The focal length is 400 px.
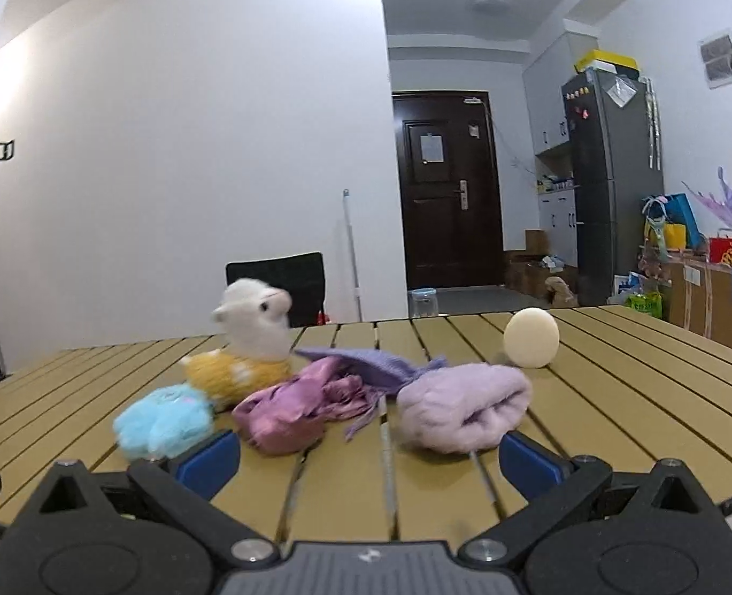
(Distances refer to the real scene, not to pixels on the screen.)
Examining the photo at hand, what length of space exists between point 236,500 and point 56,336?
251.2 centimetres

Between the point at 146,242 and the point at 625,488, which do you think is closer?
the point at 625,488

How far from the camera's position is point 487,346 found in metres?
0.48

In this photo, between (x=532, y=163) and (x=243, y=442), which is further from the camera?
(x=532, y=163)

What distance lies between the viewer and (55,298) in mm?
1882

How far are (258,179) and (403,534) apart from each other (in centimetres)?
184.0

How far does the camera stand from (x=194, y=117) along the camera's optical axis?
1749mm

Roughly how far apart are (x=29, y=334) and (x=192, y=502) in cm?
286.6

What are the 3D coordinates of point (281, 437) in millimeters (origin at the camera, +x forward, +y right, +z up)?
(255, -58, -94)

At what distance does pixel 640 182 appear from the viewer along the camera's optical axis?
86.55 inches

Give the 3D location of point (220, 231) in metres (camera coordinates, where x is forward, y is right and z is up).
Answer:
(1.832, -0.707, 0.329)

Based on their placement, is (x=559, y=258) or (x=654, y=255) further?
(x=559, y=258)

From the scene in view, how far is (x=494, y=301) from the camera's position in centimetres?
337.0

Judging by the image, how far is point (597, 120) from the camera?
219.5cm

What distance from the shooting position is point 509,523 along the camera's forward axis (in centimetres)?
6.0

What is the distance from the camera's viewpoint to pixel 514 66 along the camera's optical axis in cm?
374.4

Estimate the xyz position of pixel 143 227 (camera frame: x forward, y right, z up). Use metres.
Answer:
(1.828, -1.156, 0.394)

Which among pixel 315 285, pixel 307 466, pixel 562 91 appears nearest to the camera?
pixel 307 466

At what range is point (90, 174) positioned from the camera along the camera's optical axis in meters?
1.78

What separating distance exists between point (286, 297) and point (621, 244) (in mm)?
2646

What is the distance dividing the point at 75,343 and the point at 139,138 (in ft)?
4.11

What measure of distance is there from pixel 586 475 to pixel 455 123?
437.4cm

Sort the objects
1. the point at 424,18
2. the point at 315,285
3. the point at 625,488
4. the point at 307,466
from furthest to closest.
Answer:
the point at 424,18 > the point at 315,285 > the point at 307,466 > the point at 625,488
